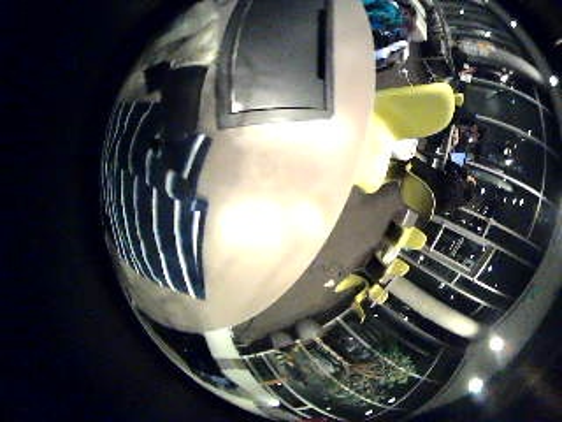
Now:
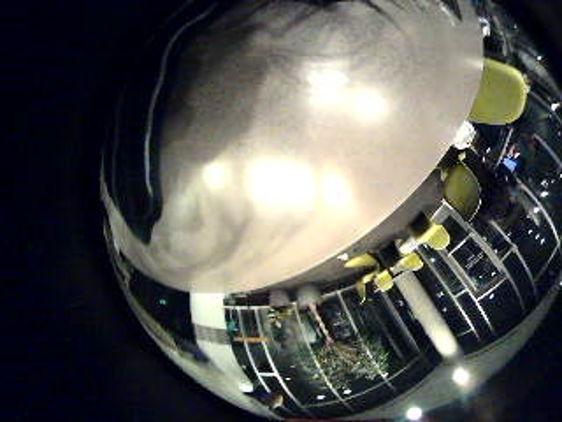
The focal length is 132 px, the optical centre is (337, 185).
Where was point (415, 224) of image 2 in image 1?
[389, 232]
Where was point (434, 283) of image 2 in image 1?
[427, 280]
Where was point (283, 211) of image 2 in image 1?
[253, 270]
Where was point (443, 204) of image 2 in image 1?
[410, 207]
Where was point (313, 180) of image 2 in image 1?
[260, 258]
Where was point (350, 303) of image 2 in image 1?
[355, 325]
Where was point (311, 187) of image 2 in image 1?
[260, 260]
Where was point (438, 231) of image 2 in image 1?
[411, 233]
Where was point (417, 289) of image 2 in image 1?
[413, 290]
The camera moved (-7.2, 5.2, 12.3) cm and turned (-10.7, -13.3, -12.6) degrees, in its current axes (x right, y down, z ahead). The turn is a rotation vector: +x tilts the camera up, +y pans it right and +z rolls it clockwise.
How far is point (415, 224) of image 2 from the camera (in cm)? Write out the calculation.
Same point in image 1: (389, 232)
Lens distortion: too large to triangulate
Estimated depth ≈ 229.8 cm
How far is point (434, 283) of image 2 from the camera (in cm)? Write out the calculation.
Same point in image 1: (427, 280)
Lens distortion: too large to triangulate
Estimated depth ≈ 350.6 cm
